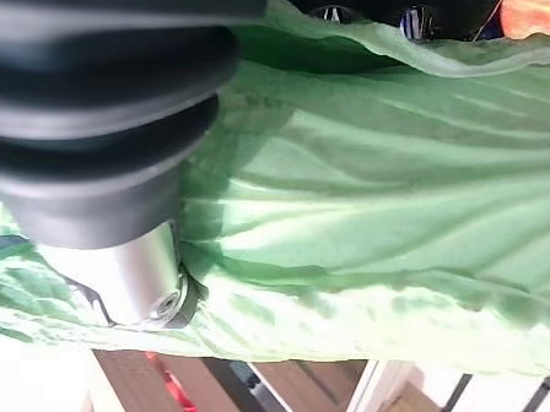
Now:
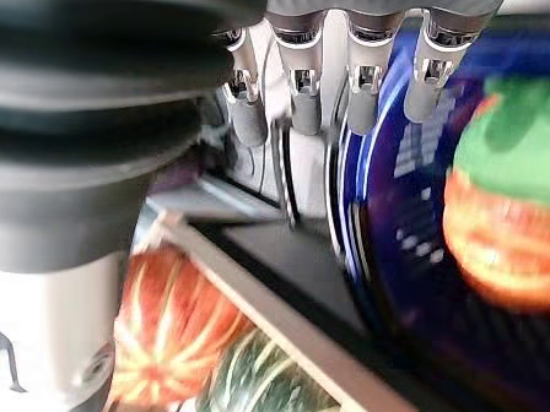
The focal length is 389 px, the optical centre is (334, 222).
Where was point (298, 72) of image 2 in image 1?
moved
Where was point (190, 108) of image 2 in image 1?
on the gripper
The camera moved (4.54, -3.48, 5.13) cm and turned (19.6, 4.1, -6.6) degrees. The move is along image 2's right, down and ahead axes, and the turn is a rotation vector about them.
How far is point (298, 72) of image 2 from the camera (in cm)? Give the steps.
Match in image 1: it moved, so can't triangulate
Depth by eye ≈ 14.0 cm
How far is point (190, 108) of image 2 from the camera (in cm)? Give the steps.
Match in image 1: it moves with the camera, so can't triangulate
Depth by eye ≈ 6.3 cm
